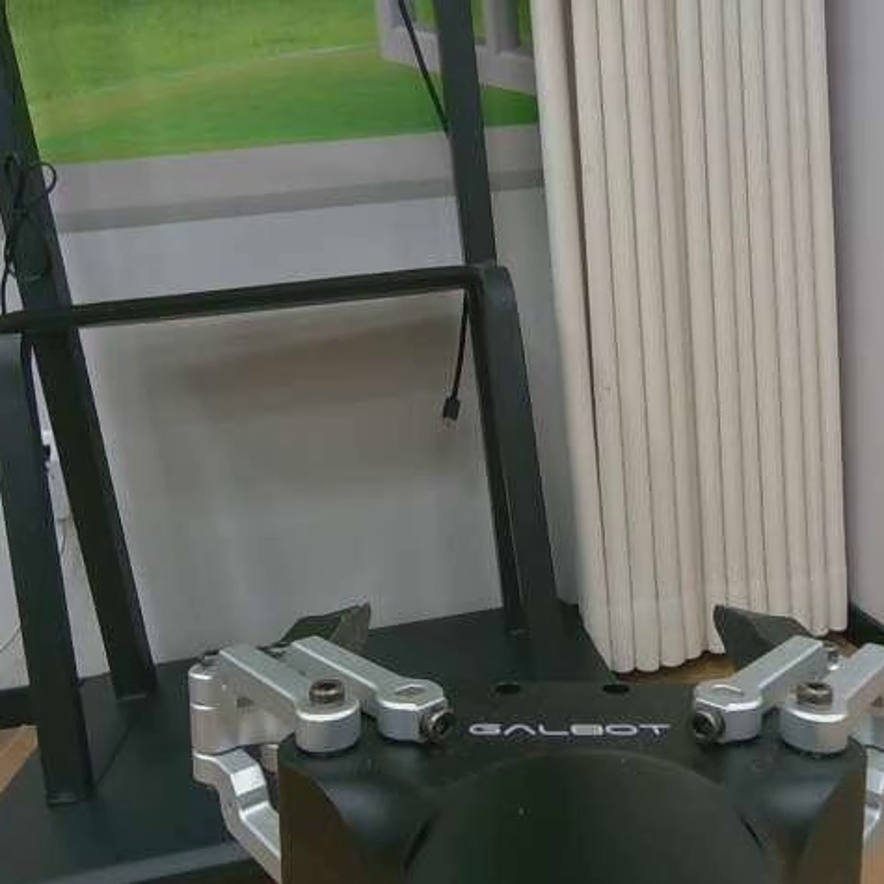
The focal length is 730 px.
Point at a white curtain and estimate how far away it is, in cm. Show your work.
Position in the image: (704, 317)
Endpoints: (558, 337), (835, 324)
Size in the image = √((835 − 558)² + (337 − 324)²) = 277 px
True size ≈ 37.0 cm
Depth = focal length × true size / size in the image = 730 × 37.0 / 277 = 97.5 cm
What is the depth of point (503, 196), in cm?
101.9
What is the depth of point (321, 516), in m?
1.080
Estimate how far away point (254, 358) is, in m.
1.021
